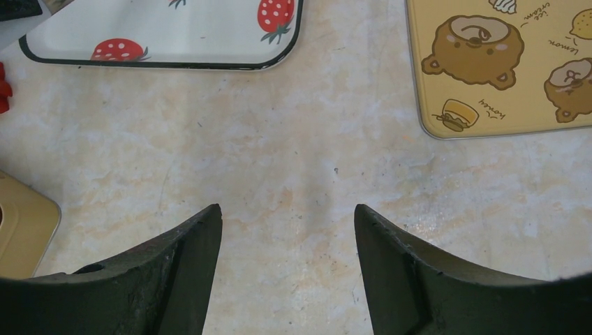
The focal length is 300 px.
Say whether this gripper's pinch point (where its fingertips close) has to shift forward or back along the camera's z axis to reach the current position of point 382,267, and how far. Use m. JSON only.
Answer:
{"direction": "back", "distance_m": 0.044}

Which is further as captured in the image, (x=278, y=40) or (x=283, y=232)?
(x=278, y=40)

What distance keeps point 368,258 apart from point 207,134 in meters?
0.253

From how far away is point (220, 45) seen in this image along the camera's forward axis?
0.336 m

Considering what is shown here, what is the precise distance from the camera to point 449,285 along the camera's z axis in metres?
0.061

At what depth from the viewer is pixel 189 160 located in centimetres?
32.8

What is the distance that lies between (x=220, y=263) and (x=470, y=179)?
0.256 meters

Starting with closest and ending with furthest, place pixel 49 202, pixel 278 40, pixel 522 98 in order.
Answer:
pixel 522 98
pixel 278 40
pixel 49 202

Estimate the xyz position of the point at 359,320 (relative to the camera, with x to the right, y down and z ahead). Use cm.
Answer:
(5.9, 14.0, 27.9)

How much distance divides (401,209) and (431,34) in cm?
17.1

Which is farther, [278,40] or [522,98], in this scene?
[278,40]

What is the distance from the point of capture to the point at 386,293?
100mm

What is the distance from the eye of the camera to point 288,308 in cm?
29.1

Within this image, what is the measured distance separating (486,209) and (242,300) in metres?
0.247

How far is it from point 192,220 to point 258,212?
0.629ft

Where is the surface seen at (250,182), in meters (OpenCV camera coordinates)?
(-0.047, 0.013, 0.313)

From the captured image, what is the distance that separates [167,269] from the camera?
0.083 meters

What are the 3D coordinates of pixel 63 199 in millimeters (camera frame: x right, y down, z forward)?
(-272, 35, 350)

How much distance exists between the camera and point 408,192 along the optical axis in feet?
0.937

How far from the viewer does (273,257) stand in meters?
0.300

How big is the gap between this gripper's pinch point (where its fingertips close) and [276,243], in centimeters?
16.2

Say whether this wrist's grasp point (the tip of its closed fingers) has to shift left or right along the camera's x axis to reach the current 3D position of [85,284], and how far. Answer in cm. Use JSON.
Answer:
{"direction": "left", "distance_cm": 3.4}

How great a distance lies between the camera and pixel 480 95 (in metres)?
0.274

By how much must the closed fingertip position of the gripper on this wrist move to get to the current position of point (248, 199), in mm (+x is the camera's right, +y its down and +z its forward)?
(-45, 11, 163)

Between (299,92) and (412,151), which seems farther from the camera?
(299,92)

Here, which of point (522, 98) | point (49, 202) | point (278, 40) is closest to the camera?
point (522, 98)

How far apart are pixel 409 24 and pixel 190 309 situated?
0.316m
